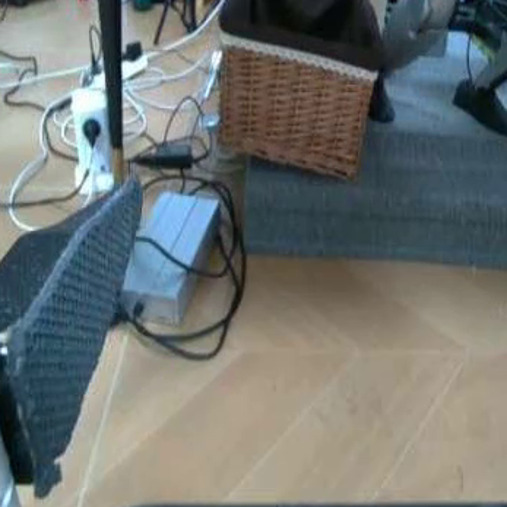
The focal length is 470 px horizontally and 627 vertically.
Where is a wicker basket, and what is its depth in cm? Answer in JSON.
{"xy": [294, 107], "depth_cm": 93.9}
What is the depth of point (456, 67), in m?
1.548
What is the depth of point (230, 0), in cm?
96.3
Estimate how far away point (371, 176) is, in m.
1.014
